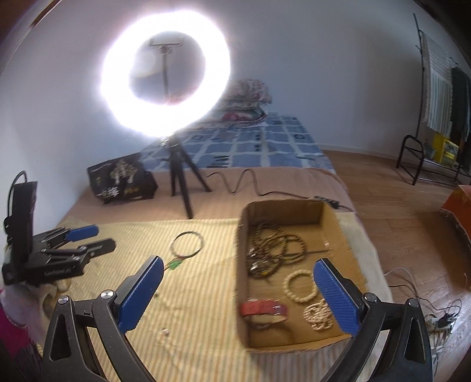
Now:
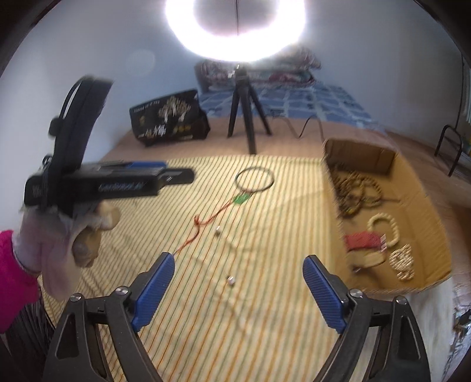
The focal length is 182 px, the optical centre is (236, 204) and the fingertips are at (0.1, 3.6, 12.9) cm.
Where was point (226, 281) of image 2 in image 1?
[162, 332]
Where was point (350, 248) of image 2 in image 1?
[244, 315]
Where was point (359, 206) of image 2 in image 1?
[277, 265]
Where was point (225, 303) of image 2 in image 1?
[163, 348]
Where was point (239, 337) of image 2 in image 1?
[174, 371]
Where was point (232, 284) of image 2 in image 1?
[167, 334]
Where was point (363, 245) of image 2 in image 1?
[255, 312]
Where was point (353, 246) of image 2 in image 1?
[247, 313]
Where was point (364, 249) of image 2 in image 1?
[258, 315]
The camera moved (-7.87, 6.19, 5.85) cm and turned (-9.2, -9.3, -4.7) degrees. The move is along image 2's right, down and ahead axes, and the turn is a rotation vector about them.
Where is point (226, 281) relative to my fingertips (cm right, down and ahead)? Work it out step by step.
Match in image 1: (162, 332)
Lens distortion: too large to triangulate
Depth ≈ 20.0 cm
Right of the camera ≈ -1.2 cm
Down from the camera ≈ 9.1 cm
Offset = (right, down, depth) − fingertips = (-1.2, 9.1, 20.0) − (0.1, 3.6, 12.9) = (-1.3, 5.5, 7.1) cm
Between the fingers? no
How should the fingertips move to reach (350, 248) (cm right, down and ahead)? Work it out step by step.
Match in image 1: (244, 315)
Lens distortion: too large to triangulate
Depth ≈ 14.9 cm
Right of the camera ≈ 11.1 cm
Down from the camera ≈ 4.3 cm
Offset = (right, down, depth) − fingertips = (11.1, 4.3, 14.9) − (0.1, 3.6, 12.9) = (11.0, 0.7, 2.0) cm
Between the fingers? no
